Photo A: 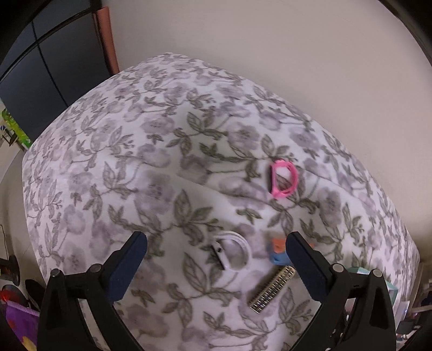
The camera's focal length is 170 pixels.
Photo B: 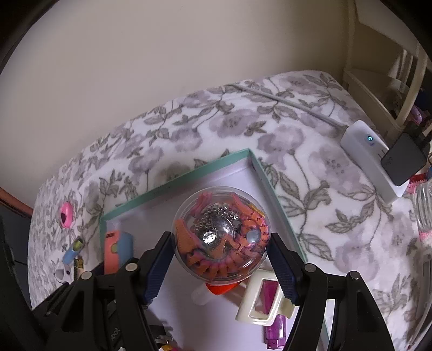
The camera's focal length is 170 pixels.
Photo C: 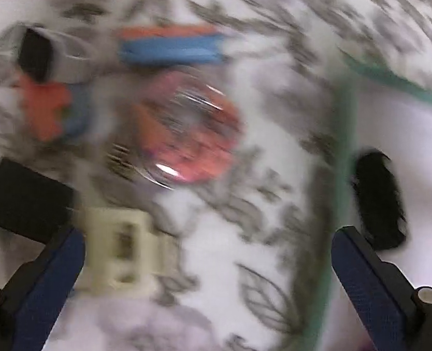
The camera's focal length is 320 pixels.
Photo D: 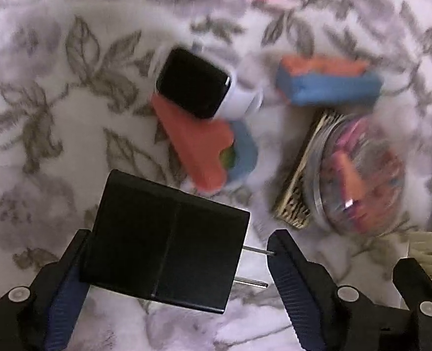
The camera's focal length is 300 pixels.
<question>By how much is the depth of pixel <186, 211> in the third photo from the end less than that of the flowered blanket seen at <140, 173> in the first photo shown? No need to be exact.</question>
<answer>13 cm</answer>
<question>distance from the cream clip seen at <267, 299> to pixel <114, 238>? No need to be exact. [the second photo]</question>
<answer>16 cm</answer>
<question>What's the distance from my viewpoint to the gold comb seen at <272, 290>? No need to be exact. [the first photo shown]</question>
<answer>18 cm</answer>
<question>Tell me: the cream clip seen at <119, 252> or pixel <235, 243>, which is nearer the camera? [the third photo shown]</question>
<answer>The cream clip seen at <119, 252></answer>
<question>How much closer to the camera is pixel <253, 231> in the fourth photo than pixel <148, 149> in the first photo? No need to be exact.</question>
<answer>10 cm</answer>
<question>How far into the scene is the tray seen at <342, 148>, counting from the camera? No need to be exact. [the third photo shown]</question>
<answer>21 cm</answer>
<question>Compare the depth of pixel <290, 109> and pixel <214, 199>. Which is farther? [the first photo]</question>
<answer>Pixel <290, 109></answer>
